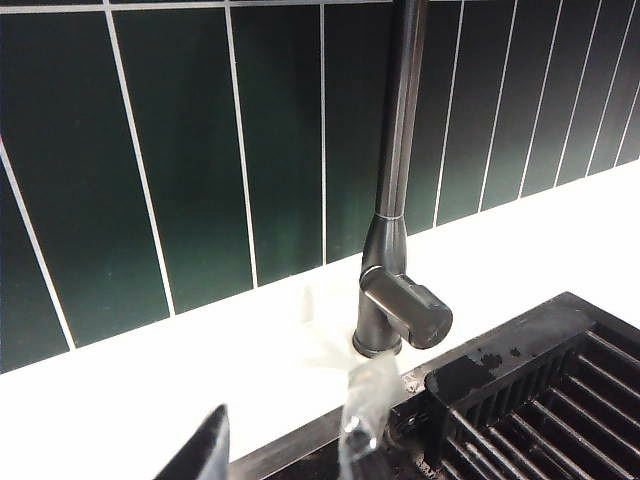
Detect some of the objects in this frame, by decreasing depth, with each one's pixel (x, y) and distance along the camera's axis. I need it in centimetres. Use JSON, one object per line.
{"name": "black sink", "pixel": [552, 392], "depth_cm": 47.5}
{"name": "black faucet", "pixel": [392, 307], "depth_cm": 32.3}

